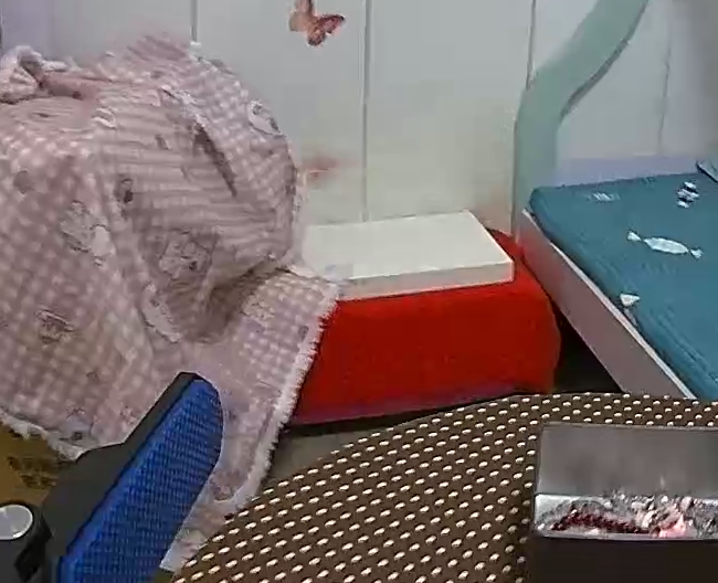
1. What is the depth value of point column 302, row 527? I need it in inches. Leave out the unit.
16.7
2. What is the depth value of point column 276, row 17? I need it in inches. Leave out the unit.
55.6
3. What is the depth value of point column 352, row 507? I need it in inches. Leave out the unit.
17.3
4. What is the depth value of point column 587, row 294? I need it in inches. Leave out the unit.
51.9
5. What is the depth value of point column 693, row 522? I need it in inches. Leave out the unit.
15.1
6. What is the depth value of point column 655, row 144? I need it in inches. Leave out the unit.
65.3
